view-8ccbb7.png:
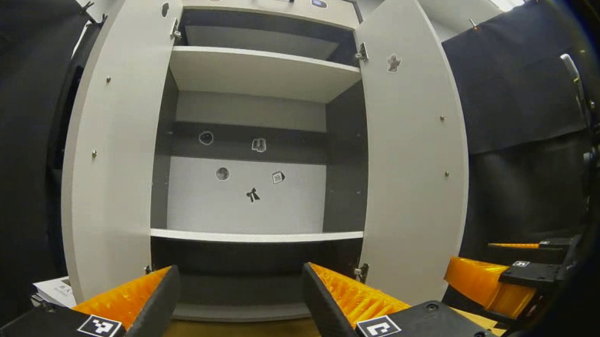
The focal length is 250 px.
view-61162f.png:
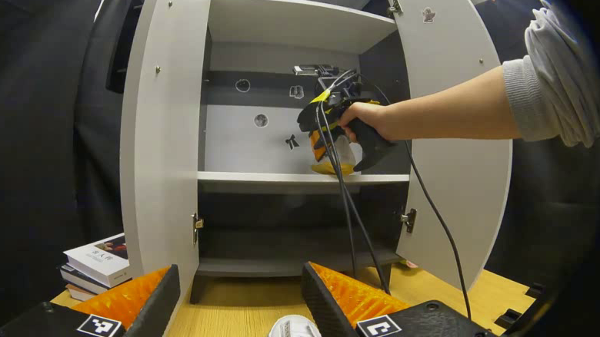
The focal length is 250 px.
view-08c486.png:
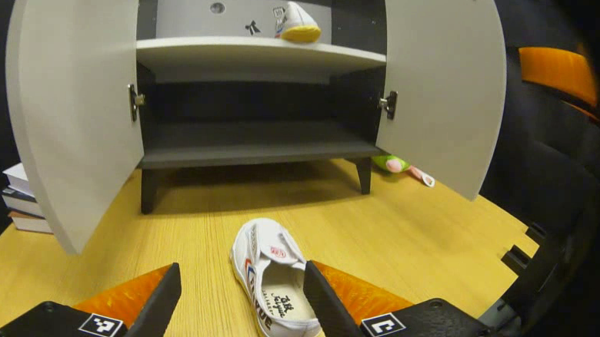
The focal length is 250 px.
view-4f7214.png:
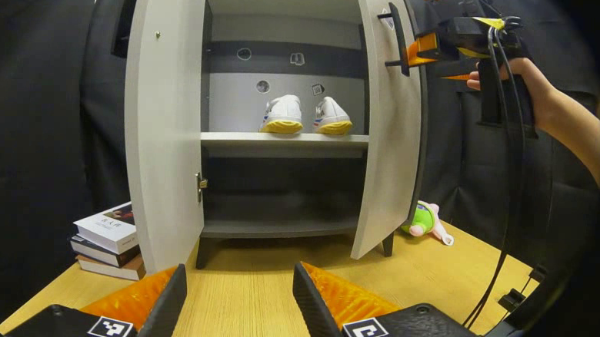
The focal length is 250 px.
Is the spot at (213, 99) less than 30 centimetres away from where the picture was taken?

no

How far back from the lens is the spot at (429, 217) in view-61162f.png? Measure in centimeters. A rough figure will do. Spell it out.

forty-two centimetres

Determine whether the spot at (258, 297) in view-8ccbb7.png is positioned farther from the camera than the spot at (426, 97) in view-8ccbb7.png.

yes

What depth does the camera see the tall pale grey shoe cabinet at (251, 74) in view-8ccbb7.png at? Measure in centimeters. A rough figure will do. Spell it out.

fifty-eight centimetres

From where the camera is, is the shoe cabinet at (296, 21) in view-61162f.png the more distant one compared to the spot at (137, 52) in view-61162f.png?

yes

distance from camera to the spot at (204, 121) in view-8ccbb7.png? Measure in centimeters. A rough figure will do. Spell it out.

sixty-seven centimetres

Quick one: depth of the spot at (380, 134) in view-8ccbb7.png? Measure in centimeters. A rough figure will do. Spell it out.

forty-eight centimetres

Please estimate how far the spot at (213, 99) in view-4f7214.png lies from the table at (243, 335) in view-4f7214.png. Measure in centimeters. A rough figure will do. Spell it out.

sixty-five centimetres

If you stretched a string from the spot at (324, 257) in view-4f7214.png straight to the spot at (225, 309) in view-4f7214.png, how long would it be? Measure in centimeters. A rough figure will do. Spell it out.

thirty centimetres

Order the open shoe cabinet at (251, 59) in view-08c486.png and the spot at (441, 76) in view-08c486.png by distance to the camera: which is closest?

the spot at (441, 76) in view-08c486.png

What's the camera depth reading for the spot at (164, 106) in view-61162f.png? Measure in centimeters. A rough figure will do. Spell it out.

twenty-three centimetres

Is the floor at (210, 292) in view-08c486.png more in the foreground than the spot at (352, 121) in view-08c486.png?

yes

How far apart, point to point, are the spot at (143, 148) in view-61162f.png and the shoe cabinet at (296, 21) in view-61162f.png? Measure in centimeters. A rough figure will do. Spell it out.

fifty-four centimetres

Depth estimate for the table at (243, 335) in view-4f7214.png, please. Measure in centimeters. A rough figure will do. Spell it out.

thirty-one centimetres

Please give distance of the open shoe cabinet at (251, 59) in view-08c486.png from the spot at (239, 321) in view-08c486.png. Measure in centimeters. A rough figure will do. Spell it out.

forty-six centimetres

